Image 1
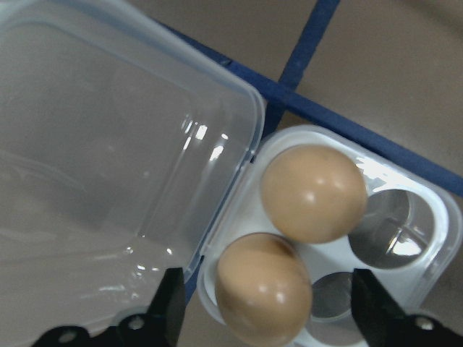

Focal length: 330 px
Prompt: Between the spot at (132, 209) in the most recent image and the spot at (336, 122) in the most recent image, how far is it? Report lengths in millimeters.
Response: 117 mm

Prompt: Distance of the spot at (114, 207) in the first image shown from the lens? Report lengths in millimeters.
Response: 178 mm

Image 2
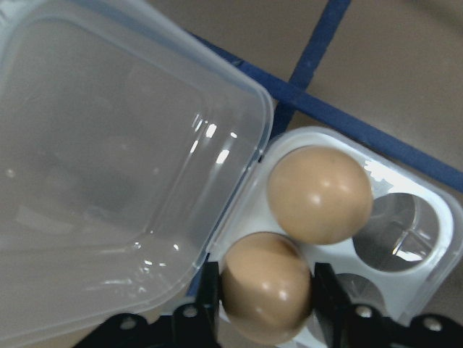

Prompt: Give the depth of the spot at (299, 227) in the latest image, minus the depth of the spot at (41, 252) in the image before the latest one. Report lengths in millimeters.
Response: -54 mm

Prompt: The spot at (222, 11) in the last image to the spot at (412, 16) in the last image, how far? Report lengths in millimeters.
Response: 93 mm

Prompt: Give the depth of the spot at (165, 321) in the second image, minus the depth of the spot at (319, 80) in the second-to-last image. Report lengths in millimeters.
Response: -63 mm

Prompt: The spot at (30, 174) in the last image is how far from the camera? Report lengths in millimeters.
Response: 178 mm

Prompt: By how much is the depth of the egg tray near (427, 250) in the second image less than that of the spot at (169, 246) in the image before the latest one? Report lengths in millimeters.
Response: 25 mm

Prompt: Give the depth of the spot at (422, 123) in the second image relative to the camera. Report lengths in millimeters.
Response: 173 mm

